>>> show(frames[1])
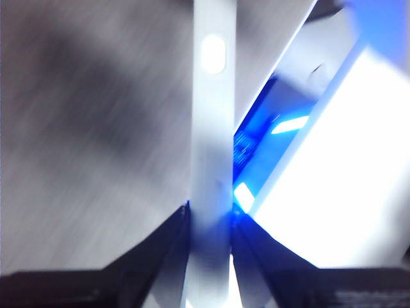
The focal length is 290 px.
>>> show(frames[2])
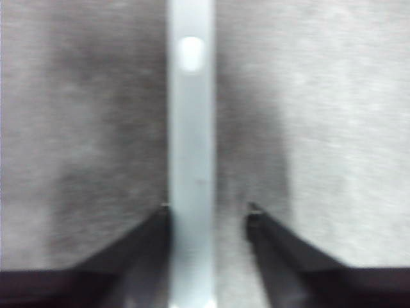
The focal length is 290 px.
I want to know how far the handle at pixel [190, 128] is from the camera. It's about 4.9 inches away.
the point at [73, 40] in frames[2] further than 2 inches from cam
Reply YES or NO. YES
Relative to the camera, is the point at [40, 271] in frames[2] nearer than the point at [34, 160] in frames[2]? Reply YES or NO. YES
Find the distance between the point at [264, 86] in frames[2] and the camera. The depth is 5.9 inches.
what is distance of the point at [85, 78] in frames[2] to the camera 5.1 inches.
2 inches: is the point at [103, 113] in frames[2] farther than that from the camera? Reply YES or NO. YES
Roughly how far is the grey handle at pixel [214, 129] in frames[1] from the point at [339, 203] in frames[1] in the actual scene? Roughly 7.5 inches.
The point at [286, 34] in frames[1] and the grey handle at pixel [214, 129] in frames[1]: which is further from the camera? The point at [286, 34] in frames[1], it's more distant.
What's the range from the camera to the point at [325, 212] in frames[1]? Close to 10.1 inches.
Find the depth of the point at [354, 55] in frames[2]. It's roughly 6.6 inches from the lens.
